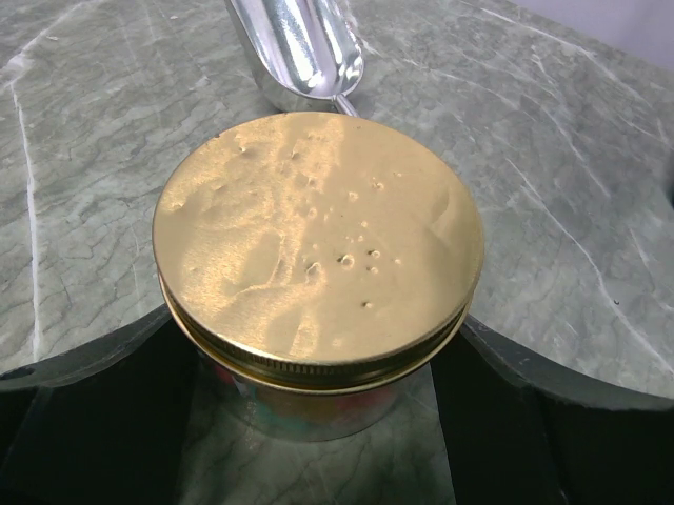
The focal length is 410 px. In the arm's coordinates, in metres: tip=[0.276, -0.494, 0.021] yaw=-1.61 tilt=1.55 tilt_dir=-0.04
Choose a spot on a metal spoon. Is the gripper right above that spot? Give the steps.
Metal spoon: at (302, 49)
Spot straight below the gripper: (319, 304)
Gap right in the picture ≈ -0.016 m
Gap up in the picture ≈ 0.152 m
Picture right, in the arm's axes = (cos(yaw), sin(yaw)) = (cos(-1.61), sin(-1.61)) = (-0.039, -0.999)
Picture up, in the arm's axes = (-sin(yaw), cos(yaw)) = (0.999, -0.039)
Move = gap right × picture right + gap up × picture up = -0.016 × (-0.039, -0.999) + 0.152 × (0.999, -0.039) = (0.152, 0.010) m
Target = tip + move = (0.276, -0.494) + (0.152, 0.010) = (0.428, -0.484) m
Length of the move = √(0.152² + 0.010²) = 0.152 m
Lined up (within 0.02 m)? 0.152 ≥ 0.02, so no
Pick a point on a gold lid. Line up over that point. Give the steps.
Gold lid: at (317, 239)
Spot straight below the gripper: (319, 304)
Gap right in the picture ≈ -0.004 m
Gap up in the picture ≈ -0.015 m, after correcting for the viewing angle (in raw pixels, the point is above the landing spot)
Picture right, in the arm's axes = (cos(yaw), sin(yaw)) = (cos(-1.61), sin(-1.61)) = (-0.039, -0.999)
Picture up, in the arm's axes = (-sin(yaw), cos(yaw)) = (0.999, -0.039)
Move = gap right × picture right + gap up × picture up = -0.004 × (-0.039, -0.999) + (-0.015) × (0.999, -0.039) = (-0.015, 0.005) m
Target = tip + move = (0.276, -0.494) + (-0.015, 0.005) = (0.261, -0.489) m
Length of the move = √((-0.015)² + 0.005²) = 0.016 m
Lined up to begin with (within 0.02 m)? 0.016 < 0.02, so yes
